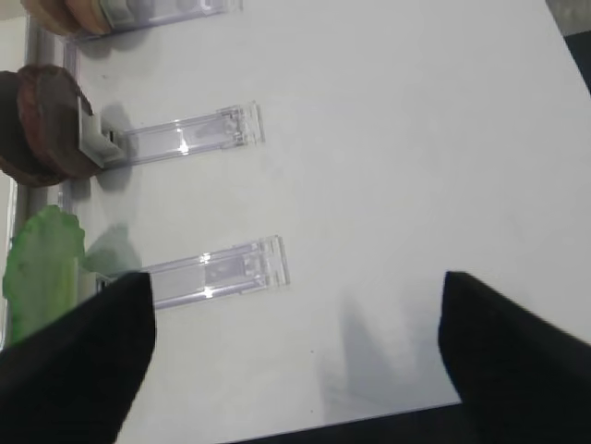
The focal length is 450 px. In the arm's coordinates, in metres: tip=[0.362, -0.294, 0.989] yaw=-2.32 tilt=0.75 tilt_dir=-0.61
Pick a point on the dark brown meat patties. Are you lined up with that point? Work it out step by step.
Dark brown meat patties: pixel (42, 125)
Where the gripper would land if it went straight down: (331, 349)
Offset right in the image ~ -0.186 m
Offset up in the image ~ 0.138 m
Image right, in the arm's axes = (cos(yaw), sin(yaw)) = (cos(-2.32), sin(-2.32)) = (-0.681, -0.732)
Image up, in the arm's axes = (-sin(yaw), cos(yaw)) = (0.732, -0.681)
Move = offset right * image right + offset up * image up = -0.186 * (-0.681, -0.732) + 0.138 * (0.732, -0.681) = (0.228, 0.042) m
Goal = tip + move = (0.362, -0.294) + (0.228, 0.042) = (0.590, -0.252) m
Length of the move = sqrt(0.228**2 + 0.042**2) = 0.232 m
Lined up (within 0.02 m)? 0.232 >= 0.02, so no
